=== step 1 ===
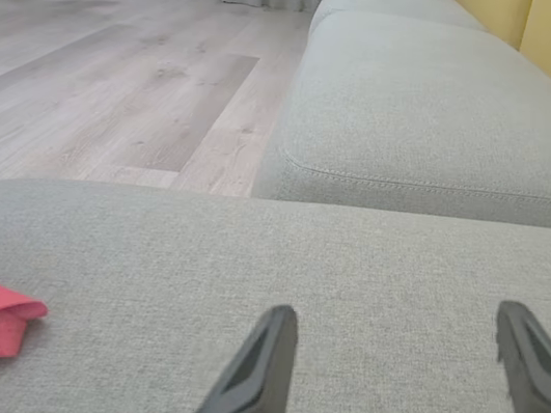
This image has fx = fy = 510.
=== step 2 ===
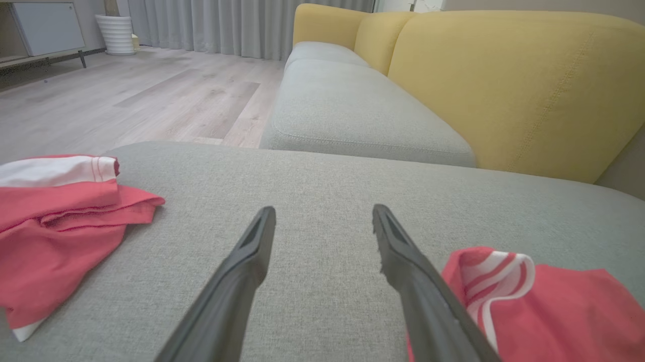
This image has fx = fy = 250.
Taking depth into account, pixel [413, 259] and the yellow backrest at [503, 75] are 30.4 inches apart.
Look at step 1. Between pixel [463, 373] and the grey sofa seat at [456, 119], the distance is 19.3 inches.
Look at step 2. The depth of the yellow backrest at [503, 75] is 24.4 inches.
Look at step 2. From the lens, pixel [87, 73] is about 73.3 inches away.
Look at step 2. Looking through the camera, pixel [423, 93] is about 40.1 inches away.
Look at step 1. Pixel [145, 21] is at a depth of 113.5 inches.
